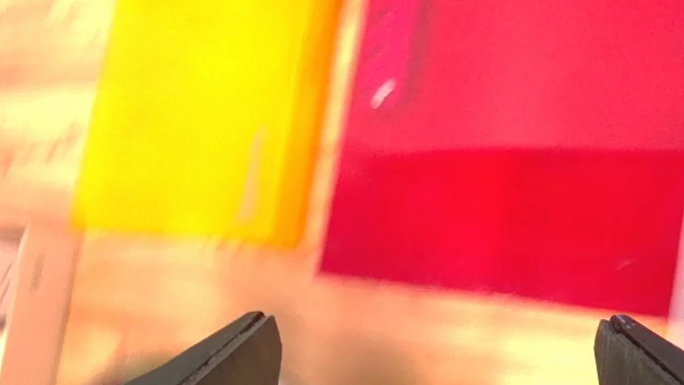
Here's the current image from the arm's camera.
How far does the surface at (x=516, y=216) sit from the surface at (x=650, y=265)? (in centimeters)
Roughly 7.3 cm.
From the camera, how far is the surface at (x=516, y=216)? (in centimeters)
I'd estimate 35.3 cm.
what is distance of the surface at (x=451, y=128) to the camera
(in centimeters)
Around 38.7 cm.
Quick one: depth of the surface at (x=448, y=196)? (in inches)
Roughly 15.0 in.
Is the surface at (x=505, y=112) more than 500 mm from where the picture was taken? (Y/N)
N.
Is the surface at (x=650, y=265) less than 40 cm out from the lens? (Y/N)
Y.
